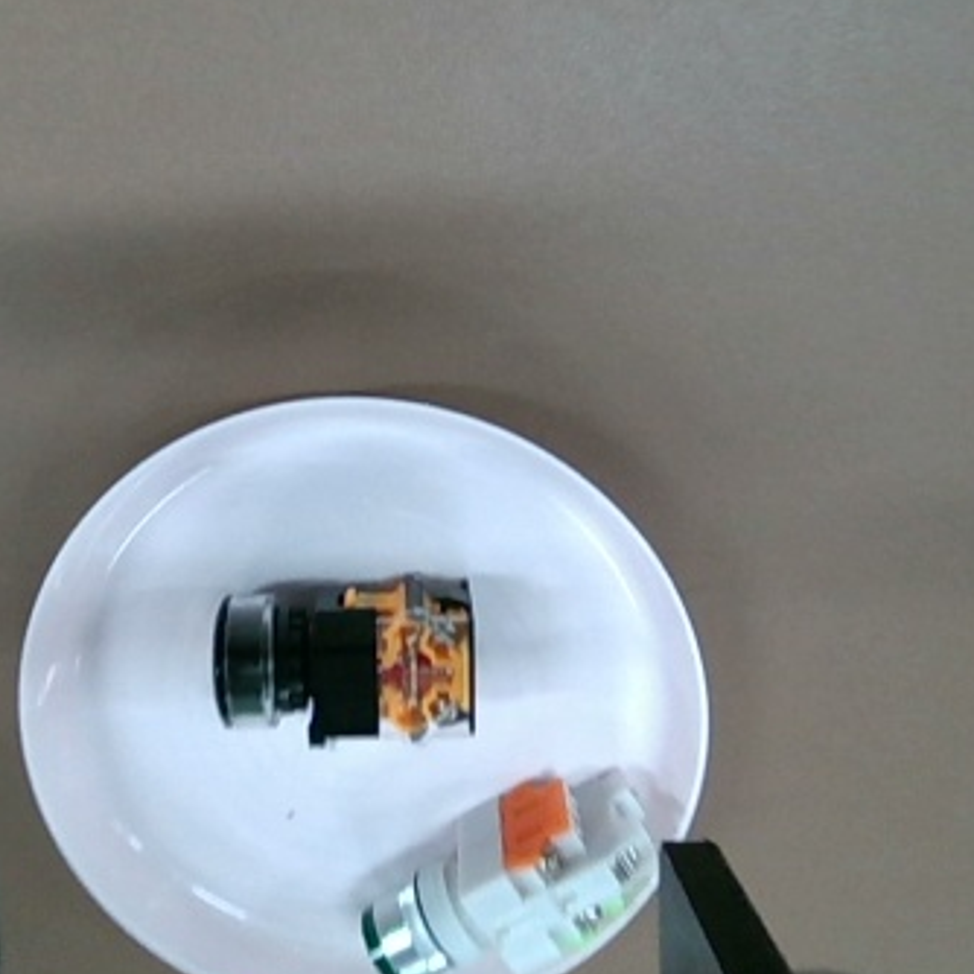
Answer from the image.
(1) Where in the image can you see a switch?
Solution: x=351, y=660
